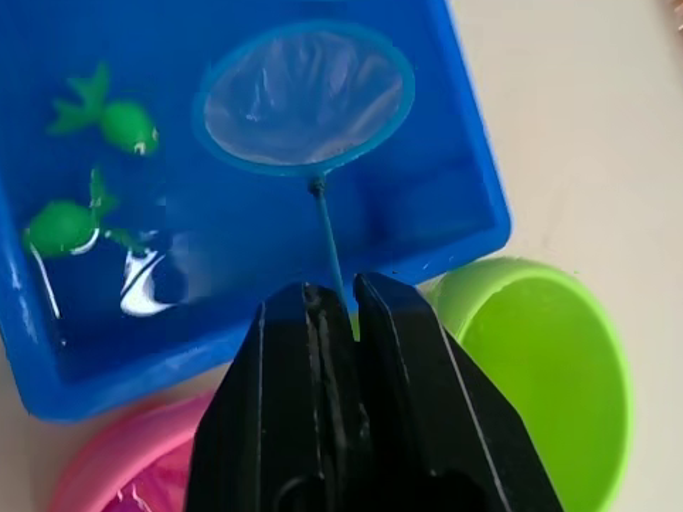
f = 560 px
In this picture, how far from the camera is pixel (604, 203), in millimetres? Looks like 381mm.
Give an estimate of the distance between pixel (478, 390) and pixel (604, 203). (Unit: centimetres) ~35.6cm
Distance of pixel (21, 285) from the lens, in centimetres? 15.5cm from the camera.
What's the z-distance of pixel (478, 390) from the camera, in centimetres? The camera is 6.6cm from pixel (478, 390).
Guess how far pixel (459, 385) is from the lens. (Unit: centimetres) It's 6.6cm away.
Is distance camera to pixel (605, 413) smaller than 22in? yep
